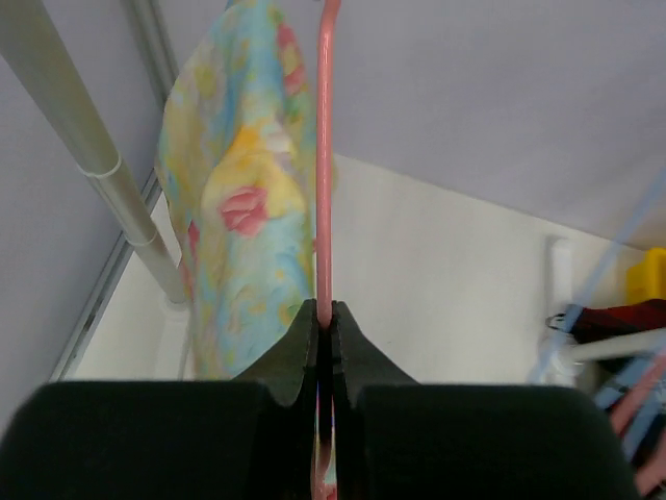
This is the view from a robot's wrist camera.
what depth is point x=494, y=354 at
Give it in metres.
about 0.59 m
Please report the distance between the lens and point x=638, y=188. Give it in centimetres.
about 55 cm
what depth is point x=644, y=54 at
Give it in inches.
about 15 in
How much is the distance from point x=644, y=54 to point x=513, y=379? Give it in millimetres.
about 420 mm
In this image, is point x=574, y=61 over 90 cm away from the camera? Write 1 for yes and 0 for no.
0
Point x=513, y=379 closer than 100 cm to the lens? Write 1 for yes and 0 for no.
1
